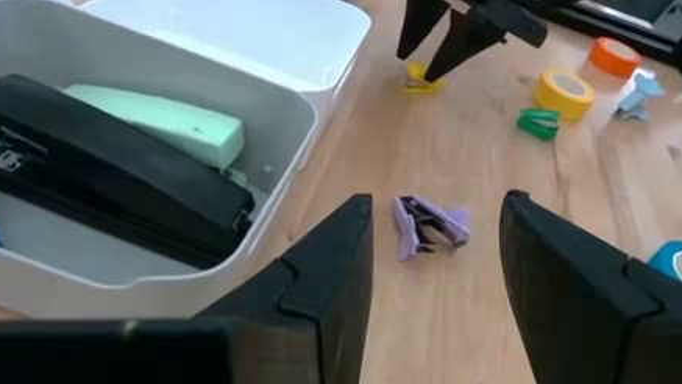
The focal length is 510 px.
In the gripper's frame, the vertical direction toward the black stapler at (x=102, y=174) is down.
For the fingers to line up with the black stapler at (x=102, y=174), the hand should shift 15.1 cm left.
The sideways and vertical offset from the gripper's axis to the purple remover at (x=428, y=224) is 1.7 cm right and 12.2 cm down.
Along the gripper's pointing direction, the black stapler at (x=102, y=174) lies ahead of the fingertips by 12.8 cm.
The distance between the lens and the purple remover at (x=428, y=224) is 33.4 cm.
